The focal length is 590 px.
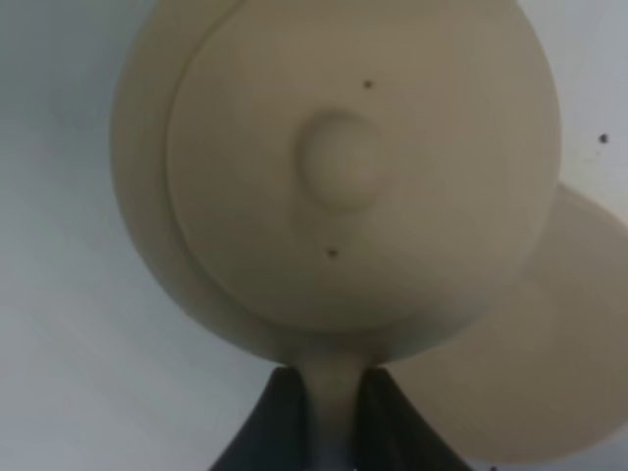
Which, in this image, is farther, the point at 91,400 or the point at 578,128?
the point at 91,400

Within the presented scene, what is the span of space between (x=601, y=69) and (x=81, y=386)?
0.811ft

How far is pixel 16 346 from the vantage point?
10.69 inches

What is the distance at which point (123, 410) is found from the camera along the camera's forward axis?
0.274 metres

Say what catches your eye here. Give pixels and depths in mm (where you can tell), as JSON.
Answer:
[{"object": "saucer", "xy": [554, 373], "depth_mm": 228}, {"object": "teapot", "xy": [339, 168]}]

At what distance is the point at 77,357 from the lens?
268 millimetres

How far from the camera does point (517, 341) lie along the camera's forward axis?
22.6 centimetres

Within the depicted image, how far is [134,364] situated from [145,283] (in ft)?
0.132

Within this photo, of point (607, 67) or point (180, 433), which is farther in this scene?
point (180, 433)

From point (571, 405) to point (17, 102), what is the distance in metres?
0.245

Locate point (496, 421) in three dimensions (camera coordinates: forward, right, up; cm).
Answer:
(23.7, 7.0, -7.2)

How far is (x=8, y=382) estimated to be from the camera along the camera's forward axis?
28.0 cm

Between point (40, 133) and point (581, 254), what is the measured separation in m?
0.210

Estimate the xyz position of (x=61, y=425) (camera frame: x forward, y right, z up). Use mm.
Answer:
(283, -121, -87)

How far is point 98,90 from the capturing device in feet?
0.748

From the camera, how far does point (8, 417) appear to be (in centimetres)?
28.8

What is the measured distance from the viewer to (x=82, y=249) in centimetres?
25.1
